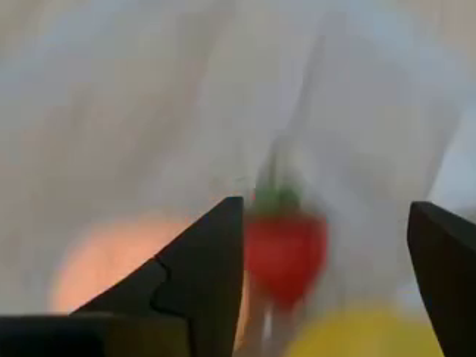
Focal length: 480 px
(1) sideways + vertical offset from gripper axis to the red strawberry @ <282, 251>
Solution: left 0.8 cm / down 3.1 cm
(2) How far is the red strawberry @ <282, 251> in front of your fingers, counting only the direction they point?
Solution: about 3.3 cm
